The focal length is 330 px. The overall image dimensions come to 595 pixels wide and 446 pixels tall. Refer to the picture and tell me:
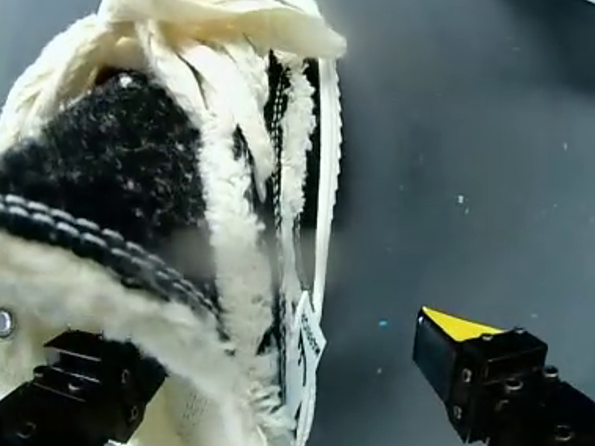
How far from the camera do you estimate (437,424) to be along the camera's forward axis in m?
0.15

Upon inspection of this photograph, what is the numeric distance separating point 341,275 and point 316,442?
0.10 m

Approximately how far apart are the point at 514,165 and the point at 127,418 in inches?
7.53

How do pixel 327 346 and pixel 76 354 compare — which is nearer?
pixel 76 354

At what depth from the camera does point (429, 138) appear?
141 mm

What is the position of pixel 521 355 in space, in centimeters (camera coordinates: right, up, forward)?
(5.8, -3.6, 6.7)

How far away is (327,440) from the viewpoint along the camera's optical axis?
0.511ft

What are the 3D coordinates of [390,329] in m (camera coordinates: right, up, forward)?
(0.044, -0.051, 0.149)

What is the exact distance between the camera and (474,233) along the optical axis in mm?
145

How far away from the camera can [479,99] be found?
138 millimetres

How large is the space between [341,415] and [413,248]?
9.5 centimetres

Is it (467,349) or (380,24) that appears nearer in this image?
(467,349)

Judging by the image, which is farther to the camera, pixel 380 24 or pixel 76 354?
pixel 380 24

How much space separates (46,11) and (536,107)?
30.0 cm

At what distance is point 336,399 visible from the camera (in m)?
0.15

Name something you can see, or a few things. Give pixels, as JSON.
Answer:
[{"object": "fleece-lined shoe", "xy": [187, 142]}]

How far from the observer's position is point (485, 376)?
0.07m

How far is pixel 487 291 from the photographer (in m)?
0.15
